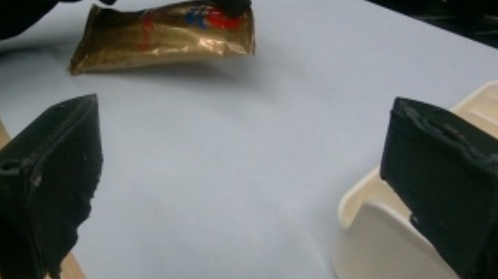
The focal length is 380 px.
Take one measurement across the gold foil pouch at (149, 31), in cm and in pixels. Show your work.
Real span ≈ 18.5 cm
Edges: (83, 39), (253, 20)
Apparent span = √((253 - 83)² + (39 - 20)²) = 171 px
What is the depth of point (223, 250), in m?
0.238
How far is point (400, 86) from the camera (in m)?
0.379
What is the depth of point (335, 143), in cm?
31.4
